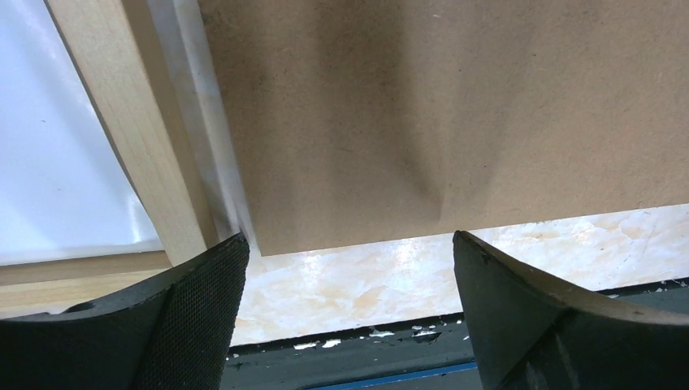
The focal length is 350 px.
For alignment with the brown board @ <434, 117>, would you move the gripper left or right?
right
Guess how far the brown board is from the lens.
about 0.126 m
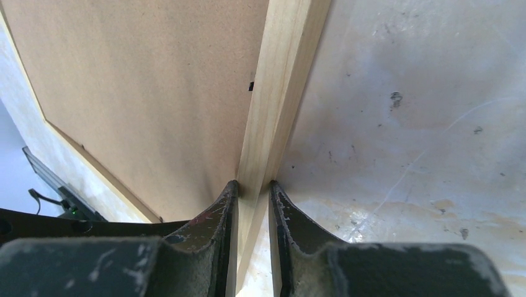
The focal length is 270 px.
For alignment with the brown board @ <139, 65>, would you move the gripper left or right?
left
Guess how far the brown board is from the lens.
about 0.172 m
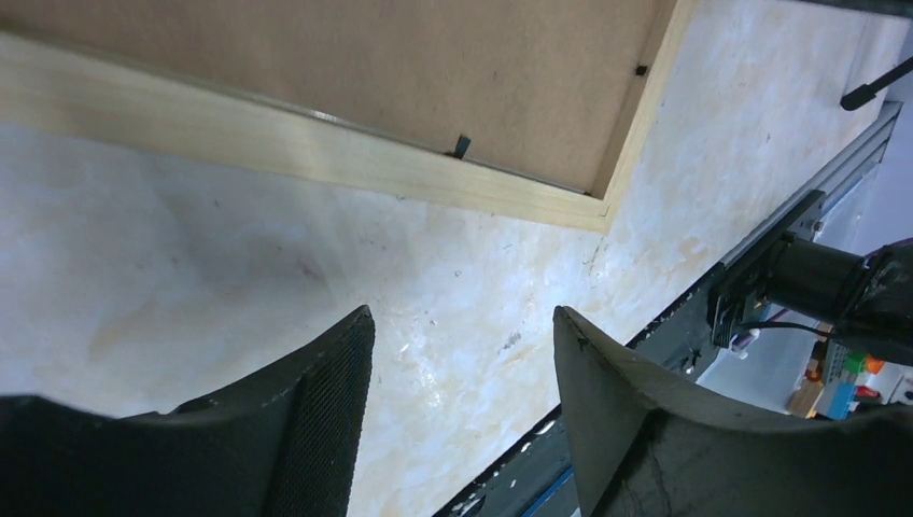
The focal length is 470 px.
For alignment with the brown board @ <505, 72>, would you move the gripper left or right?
right
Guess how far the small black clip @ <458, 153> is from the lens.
about 0.160 m
